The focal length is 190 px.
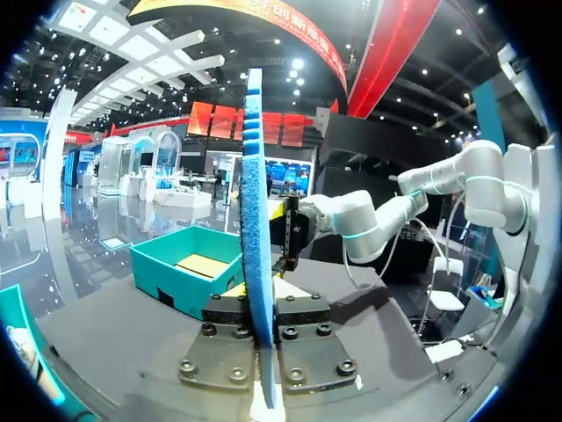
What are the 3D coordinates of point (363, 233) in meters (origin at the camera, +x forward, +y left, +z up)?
(0.403, -0.208, -0.054)

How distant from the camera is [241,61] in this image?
445.4 centimetres

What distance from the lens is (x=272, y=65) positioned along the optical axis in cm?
445.8

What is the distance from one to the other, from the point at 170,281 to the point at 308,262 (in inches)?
27.18

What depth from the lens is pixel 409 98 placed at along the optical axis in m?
3.84

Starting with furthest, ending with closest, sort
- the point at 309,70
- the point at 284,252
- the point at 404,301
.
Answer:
the point at 309,70 > the point at 404,301 > the point at 284,252

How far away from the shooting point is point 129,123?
6.57 m

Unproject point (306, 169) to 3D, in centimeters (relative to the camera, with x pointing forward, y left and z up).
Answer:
(633.2, -107.9, 143.7)

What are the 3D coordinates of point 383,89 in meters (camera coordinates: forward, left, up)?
(3.279, -2.669, 2.987)

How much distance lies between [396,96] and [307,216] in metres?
6.32

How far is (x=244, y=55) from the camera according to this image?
4.16 m

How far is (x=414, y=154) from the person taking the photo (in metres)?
2.14

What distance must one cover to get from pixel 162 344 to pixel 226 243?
1.644ft

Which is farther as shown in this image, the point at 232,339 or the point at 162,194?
the point at 162,194

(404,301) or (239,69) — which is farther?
(239,69)

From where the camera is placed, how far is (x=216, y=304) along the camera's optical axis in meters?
0.07

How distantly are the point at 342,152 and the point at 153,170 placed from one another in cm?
519.4

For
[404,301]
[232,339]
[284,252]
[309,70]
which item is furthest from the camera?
[309,70]

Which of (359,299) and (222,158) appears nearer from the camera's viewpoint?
(359,299)

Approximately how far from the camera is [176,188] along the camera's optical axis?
481.3 centimetres

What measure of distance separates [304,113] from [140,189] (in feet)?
20.56

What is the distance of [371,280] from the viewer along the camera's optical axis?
0.75 meters

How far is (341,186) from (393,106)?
497.4 cm
